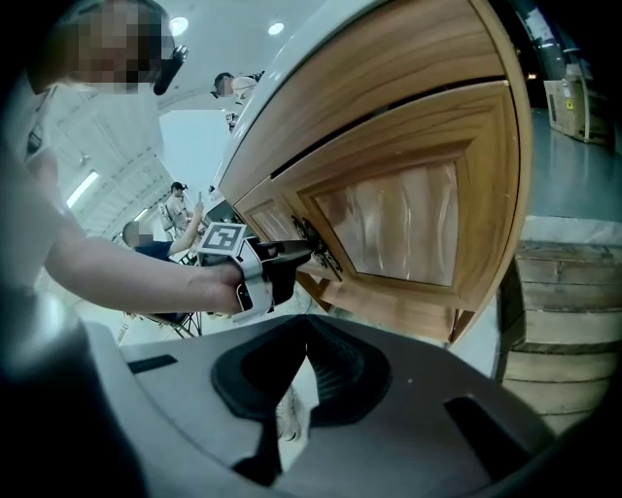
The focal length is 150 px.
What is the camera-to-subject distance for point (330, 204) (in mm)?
200

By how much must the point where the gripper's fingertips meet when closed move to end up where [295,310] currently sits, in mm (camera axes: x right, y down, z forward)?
(-80, 336, 727)

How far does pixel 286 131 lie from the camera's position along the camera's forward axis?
0.461 feet

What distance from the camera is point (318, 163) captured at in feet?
0.50

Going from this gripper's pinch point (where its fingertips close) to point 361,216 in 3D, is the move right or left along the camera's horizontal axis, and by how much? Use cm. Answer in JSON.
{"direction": "right", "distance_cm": 7.3}

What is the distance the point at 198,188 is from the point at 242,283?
3.46 meters

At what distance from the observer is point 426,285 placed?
19.4cm

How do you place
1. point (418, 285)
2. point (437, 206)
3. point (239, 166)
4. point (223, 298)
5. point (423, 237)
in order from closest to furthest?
point (437, 206) → point (423, 237) → point (223, 298) → point (418, 285) → point (239, 166)

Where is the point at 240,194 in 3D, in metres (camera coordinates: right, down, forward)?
(-0.169, -0.125, 0.327)

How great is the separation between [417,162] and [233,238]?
244mm

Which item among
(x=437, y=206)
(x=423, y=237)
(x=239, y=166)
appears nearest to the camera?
(x=437, y=206)

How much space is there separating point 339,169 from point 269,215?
0.721ft

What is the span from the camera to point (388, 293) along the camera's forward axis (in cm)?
26.1

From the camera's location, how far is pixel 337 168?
14.4 cm

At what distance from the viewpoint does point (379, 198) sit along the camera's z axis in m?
0.15

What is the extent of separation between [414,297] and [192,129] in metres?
4.19

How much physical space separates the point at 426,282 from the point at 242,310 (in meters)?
0.28

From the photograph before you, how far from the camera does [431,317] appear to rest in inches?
14.41

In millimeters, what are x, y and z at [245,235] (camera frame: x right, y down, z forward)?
(-106, -16, 229)

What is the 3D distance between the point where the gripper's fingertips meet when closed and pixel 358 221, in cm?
14.2

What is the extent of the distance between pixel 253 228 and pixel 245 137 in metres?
0.32

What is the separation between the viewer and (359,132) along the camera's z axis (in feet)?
0.34

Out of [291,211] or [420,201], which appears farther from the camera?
[291,211]

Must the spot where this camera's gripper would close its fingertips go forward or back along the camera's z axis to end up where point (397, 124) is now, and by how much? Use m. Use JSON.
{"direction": "back", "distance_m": 0.024}

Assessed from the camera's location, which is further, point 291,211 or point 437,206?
point 291,211

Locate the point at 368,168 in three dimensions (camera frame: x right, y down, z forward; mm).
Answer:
(55, -73, 126)

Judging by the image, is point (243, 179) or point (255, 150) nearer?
point (255, 150)
